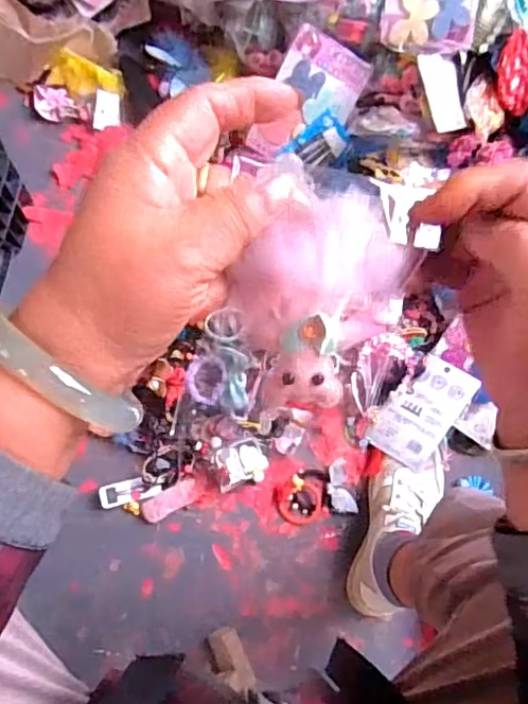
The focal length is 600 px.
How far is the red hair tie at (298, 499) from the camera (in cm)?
77.3
